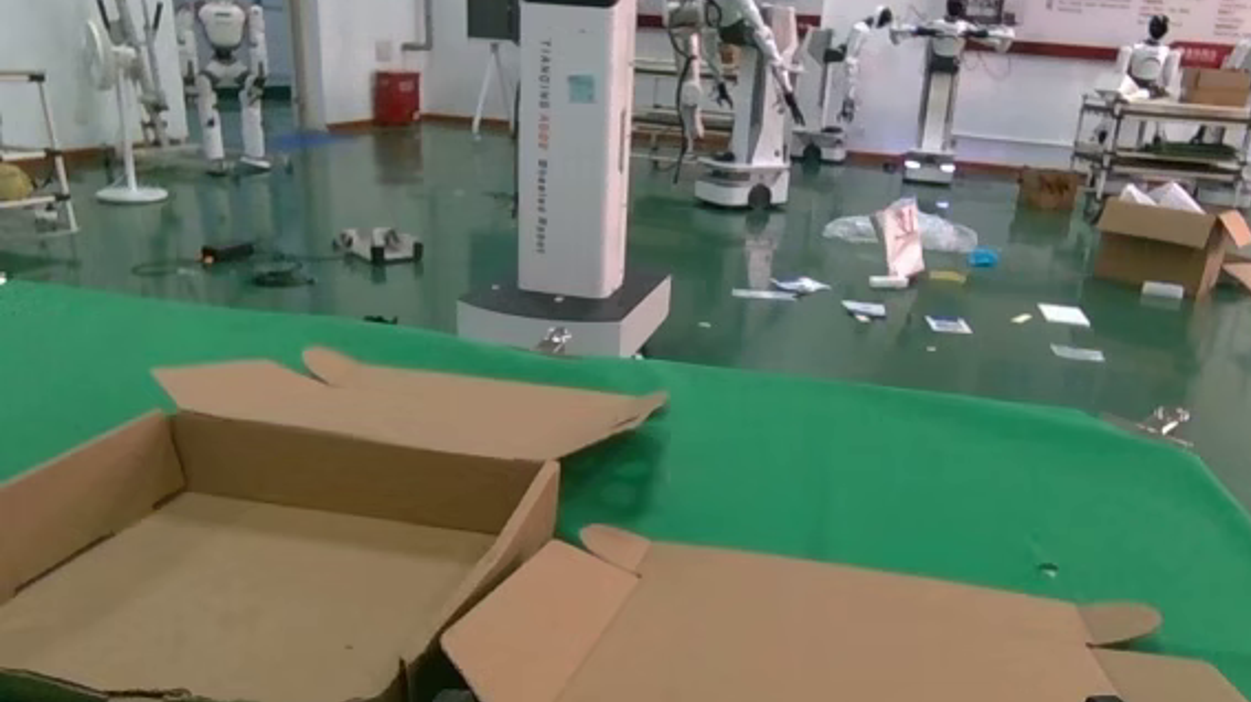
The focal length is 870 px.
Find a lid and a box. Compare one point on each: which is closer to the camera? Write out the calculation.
Lid: pixel (437, 411), depth ≈ 62.3 cm
Box: pixel (243, 566), depth ≈ 46.4 cm
Comparison: 46.4 < 62.3
Closer: box
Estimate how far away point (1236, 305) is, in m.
4.31
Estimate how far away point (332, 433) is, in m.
0.51
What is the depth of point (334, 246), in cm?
425.1
